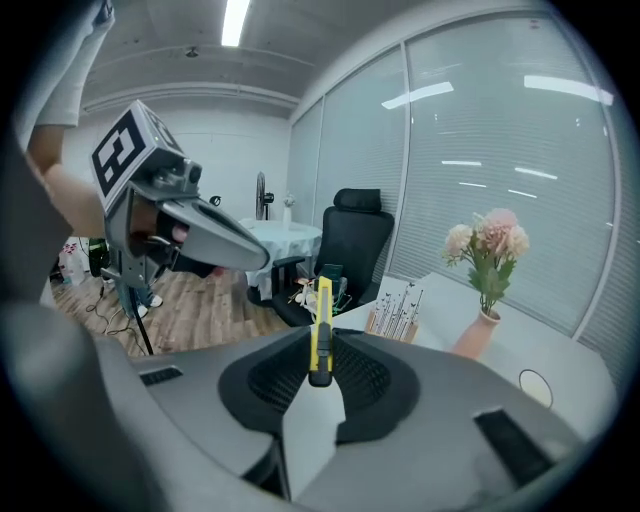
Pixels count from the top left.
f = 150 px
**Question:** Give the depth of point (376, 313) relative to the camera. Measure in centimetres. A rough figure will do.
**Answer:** 30

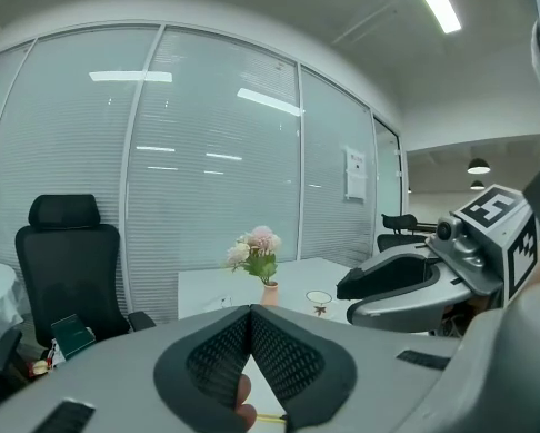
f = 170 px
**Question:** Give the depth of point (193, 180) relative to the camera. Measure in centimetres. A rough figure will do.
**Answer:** 85

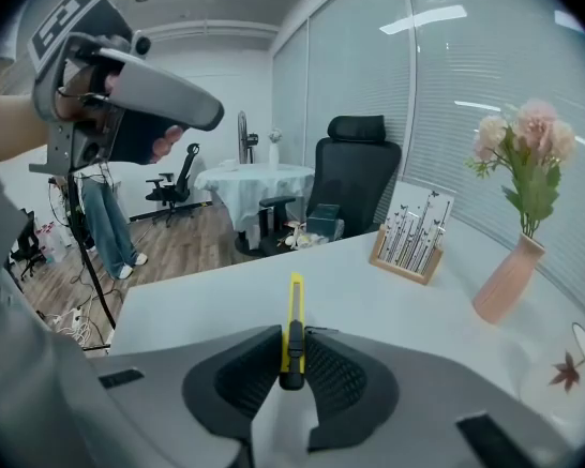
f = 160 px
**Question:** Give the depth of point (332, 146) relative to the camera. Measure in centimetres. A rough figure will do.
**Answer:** 94

